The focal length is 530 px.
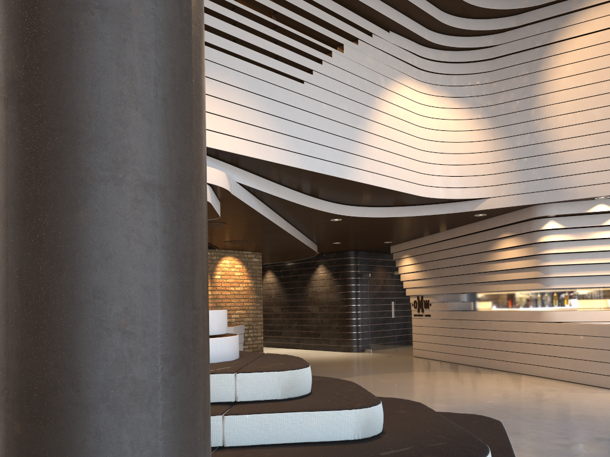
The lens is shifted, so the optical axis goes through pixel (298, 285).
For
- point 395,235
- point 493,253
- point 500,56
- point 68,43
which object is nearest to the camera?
point 68,43

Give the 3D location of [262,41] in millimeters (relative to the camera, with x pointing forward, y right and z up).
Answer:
(5842, -406, 2710)

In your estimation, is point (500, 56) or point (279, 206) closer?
point (279, 206)

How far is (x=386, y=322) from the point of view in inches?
528

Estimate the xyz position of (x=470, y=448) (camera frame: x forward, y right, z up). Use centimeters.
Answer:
(258, 84, -80)

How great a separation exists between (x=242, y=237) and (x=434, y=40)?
4.49m

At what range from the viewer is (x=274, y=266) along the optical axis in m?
16.0

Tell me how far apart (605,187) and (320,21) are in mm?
4506

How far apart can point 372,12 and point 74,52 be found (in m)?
7.26

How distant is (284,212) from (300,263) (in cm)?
717

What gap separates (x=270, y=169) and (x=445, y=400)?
12.0ft

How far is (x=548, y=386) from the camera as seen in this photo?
25.3ft

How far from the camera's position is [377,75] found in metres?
7.32

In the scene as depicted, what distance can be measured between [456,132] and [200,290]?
320 inches

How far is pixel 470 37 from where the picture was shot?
26.8ft

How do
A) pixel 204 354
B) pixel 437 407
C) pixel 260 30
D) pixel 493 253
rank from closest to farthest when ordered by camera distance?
pixel 204 354
pixel 260 30
pixel 437 407
pixel 493 253

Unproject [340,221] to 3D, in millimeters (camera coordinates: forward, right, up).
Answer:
(9085, 719, 1102)

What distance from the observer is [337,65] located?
22.1 feet

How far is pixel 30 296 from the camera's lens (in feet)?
2.72

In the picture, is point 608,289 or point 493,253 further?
point 493,253

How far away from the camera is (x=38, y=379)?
32.2 inches

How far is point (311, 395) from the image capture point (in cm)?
314

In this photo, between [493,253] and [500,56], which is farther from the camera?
[493,253]
